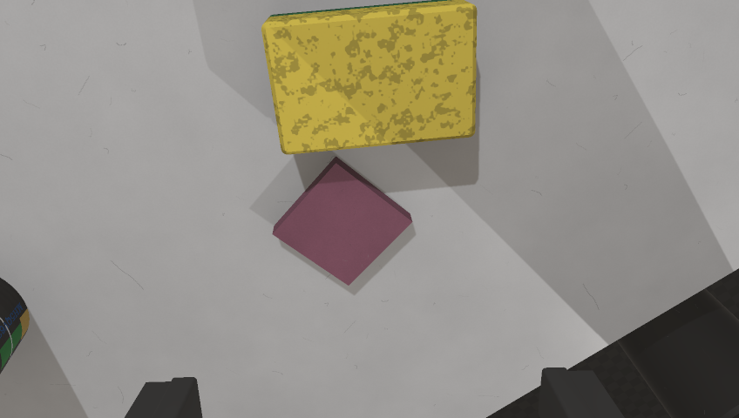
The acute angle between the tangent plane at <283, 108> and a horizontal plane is 0°.
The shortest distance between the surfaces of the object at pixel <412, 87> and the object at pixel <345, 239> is 1.3 cm.
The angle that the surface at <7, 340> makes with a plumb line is 4°.
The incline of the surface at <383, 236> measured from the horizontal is 0°.
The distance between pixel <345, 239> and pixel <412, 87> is 9.3 cm.
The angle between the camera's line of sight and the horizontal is 63°.
